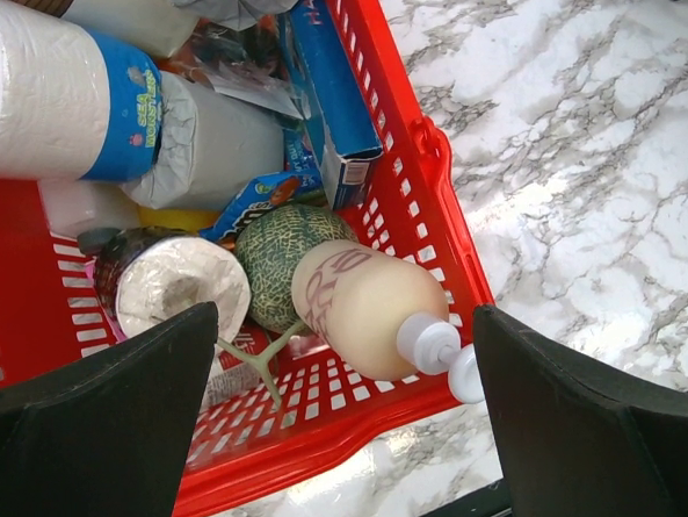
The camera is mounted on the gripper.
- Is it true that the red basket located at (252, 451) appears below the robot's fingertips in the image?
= yes
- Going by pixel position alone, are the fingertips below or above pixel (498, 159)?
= below
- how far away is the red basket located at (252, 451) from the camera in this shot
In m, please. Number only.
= 0.248
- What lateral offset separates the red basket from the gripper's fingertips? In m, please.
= left: 0.054
